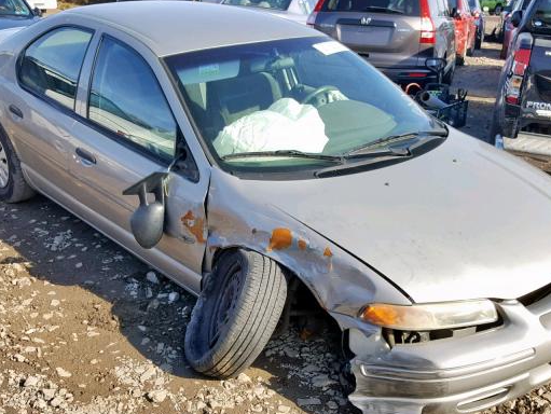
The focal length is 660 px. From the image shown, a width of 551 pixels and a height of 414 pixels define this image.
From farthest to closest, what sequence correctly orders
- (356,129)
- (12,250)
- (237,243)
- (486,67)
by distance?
(486,67)
(12,250)
(356,129)
(237,243)

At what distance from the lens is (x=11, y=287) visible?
3922mm

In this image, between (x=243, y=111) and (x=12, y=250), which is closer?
(x=243, y=111)

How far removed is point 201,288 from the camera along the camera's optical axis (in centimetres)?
329

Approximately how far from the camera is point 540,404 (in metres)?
2.95

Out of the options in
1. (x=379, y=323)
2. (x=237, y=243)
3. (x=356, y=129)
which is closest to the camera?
(x=379, y=323)

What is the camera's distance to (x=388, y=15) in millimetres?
7612

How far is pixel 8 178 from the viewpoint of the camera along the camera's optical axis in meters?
4.92

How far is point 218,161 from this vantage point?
3.12 meters

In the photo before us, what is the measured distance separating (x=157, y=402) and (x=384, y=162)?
5.08ft

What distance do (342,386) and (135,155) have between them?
1.57m

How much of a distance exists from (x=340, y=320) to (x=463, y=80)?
9.87 metres

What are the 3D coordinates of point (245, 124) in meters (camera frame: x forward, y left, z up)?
(3.29, 0.15, 0.41)

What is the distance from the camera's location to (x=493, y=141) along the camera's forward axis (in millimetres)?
5454

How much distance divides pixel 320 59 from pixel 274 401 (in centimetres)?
202

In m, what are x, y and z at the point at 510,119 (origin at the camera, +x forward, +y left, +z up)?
(5.21, -1.87, 0.70)

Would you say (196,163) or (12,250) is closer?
(196,163)

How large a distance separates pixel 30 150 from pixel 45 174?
0.70 ft

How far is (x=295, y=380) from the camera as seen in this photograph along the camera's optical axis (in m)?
3.10

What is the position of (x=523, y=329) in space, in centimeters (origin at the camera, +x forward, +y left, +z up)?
(252, -95, -47)

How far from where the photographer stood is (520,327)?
252cm

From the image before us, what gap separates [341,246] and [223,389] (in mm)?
912
